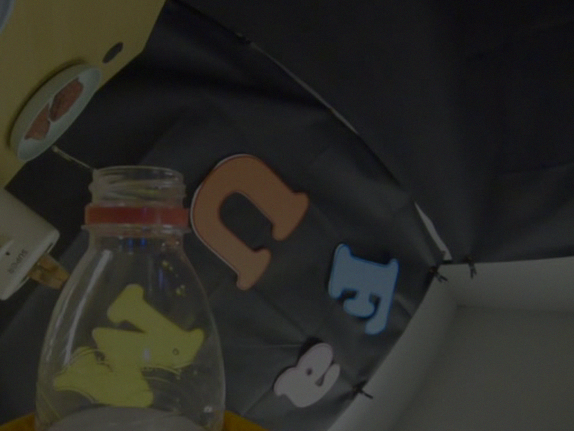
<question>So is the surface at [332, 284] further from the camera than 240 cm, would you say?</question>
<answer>no</answer>
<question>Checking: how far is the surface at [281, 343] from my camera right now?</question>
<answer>approx. 107.6 cm</answer>
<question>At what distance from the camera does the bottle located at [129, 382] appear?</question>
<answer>approx. 8.3 cm</answer>
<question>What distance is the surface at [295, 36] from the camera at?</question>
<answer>approx. 92.5 cm</answer>
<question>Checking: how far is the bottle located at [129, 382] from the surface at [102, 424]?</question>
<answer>approx. 1.7 cm</answer>
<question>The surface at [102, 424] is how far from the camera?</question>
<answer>approx. 7.7 cm</answer>
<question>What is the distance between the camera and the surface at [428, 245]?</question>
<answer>approx. 150.1 cm</answer>
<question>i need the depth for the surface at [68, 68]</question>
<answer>approx. 45.8 cm</answer>
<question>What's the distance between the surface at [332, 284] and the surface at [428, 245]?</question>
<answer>approx. 57.0 cm</answer>
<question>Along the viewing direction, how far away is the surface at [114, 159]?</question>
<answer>approx. 78.1 cm</answer>
